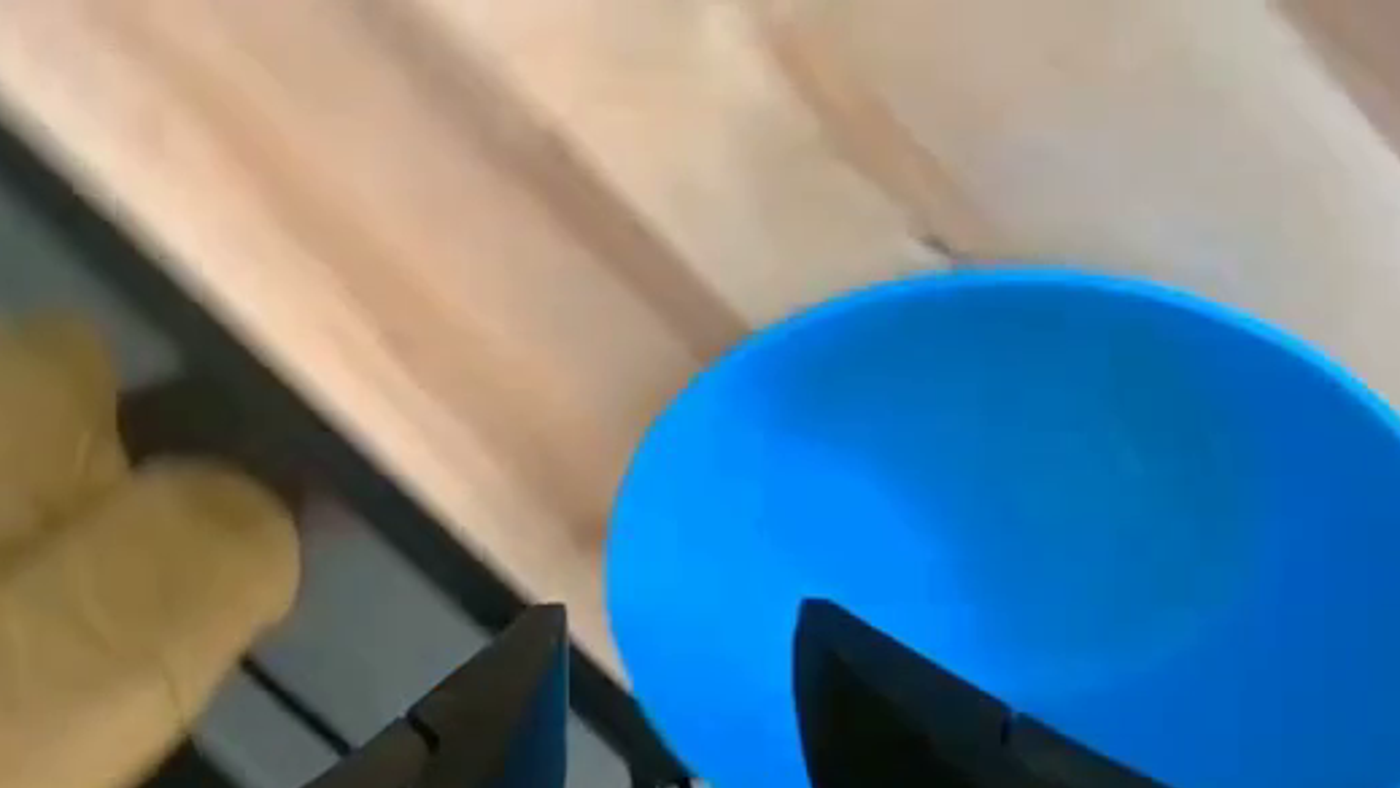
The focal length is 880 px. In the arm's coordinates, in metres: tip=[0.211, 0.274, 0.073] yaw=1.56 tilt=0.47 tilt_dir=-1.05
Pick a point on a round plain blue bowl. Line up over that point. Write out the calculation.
Round plain blue bowl: at (1023, 541)
Where the gripper would land: (827, 380)
Error right in the image ≈ 0.042 m
Error up in the image ≈ -0.032 m
Image right, in the arm's axes = (cos(yaw), sin(yaw)) = (cos(1.56), sin(1.56)) = (0.011, 1.000)
Image up, in the arm's axes = (-sin(yaw), cos(yaw)) = (-1.000, 0.011)
Move = error right × image right + error up × image up = 0.042 × (0.011, 1.000) + (-0.032) × (-1.000, 0.011) = (0.032, 0.042) m
Goal = tip + move = (0.211, 0.274) + (0.032, 0.042) = (0.243, 0.316) m
Distance to move = √(0.032² + 0.042²) = 0.053 m
Lined up before the move (within 0.02 m)? 0.053 ≥ 0.02, so no
